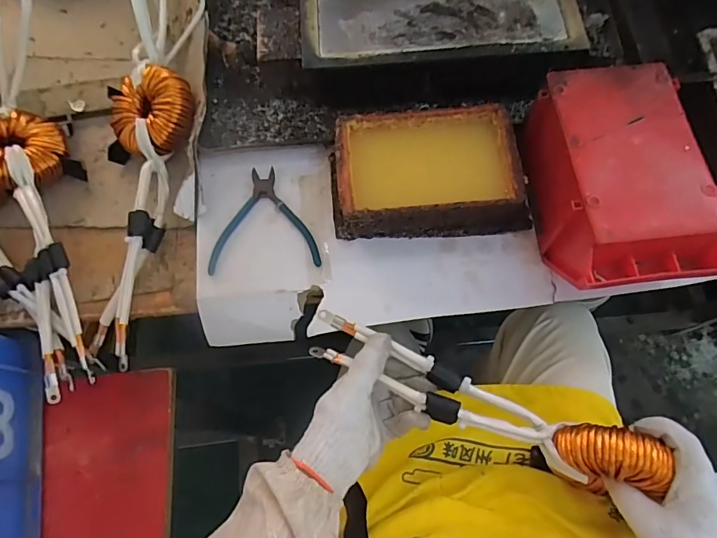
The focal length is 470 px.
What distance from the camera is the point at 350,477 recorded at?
40.2 cm

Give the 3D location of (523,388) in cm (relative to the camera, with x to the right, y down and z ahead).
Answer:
(19.0, 13.7, 52.4)

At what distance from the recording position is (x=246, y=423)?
4.091 ft

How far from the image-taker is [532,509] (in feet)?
1.452

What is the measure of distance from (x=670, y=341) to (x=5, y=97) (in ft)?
5.064

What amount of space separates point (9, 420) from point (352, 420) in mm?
418

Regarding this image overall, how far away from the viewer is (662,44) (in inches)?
26.58

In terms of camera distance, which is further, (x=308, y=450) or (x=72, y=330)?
(x=72, y=330)

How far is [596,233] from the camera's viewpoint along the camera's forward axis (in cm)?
42.0

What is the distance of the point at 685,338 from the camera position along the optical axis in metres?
1.272

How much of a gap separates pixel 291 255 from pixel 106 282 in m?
0.236

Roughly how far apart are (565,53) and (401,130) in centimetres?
22.2

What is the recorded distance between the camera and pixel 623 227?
16.22 inches

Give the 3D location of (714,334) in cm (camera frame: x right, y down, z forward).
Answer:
(103.3, 19.1, 128.2)

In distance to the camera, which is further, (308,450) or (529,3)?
(529,3)

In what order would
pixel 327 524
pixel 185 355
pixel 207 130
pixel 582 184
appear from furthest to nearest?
pixel 185 355
pixel 207 130
pixel 582 184
pixel 327 524

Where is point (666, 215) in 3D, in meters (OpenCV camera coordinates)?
(0.287, -0.050, 0.415)

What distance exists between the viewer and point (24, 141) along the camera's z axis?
614mm

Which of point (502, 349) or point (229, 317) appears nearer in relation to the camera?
point (229, 317)

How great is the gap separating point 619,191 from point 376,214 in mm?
241

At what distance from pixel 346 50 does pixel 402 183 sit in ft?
0.558

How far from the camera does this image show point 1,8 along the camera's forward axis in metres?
0.608

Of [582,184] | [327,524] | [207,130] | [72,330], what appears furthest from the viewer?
[207,130]
